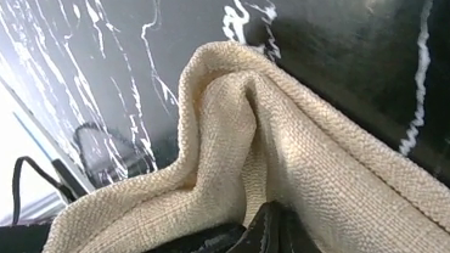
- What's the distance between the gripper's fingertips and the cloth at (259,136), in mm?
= 33
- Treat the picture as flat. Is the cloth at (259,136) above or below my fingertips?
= above
